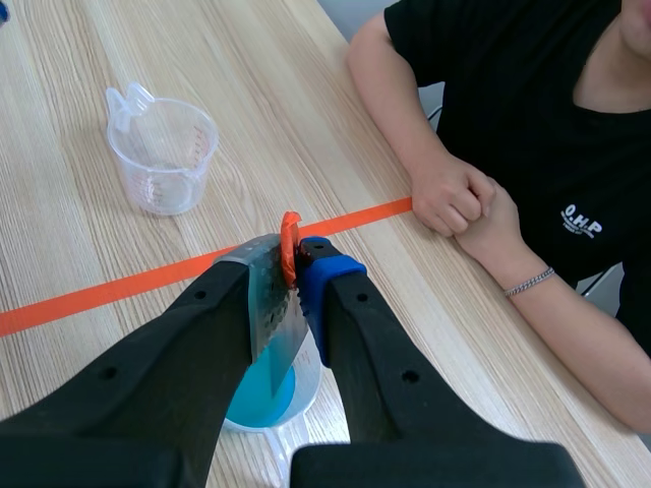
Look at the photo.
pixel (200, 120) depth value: 0.388 meters
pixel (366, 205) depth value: 0.515 meters
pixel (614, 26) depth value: 0.431 meters
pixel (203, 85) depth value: 0.527 meters
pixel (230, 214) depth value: 0.441 meters
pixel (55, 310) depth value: 0.333 meters
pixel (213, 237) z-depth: 0.419 meters
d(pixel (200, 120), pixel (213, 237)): 0.118 meters
